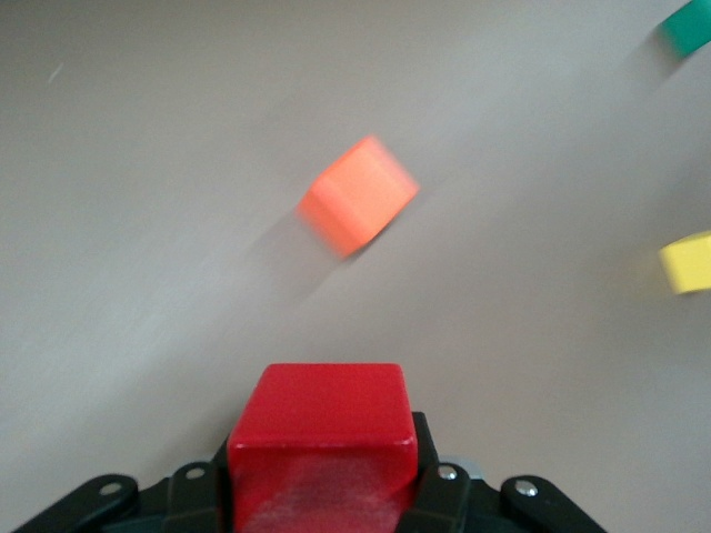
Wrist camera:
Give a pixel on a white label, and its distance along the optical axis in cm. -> I can't answer that: there isn't a white label in the photo.
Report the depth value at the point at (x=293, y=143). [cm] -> I'd estimate 31 centimetres.
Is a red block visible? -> Yep
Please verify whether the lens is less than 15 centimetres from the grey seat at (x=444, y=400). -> I'd need a view that shows the grey seat, and this one doesn't.
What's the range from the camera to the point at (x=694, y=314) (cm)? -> Approximately 43 centimetres.
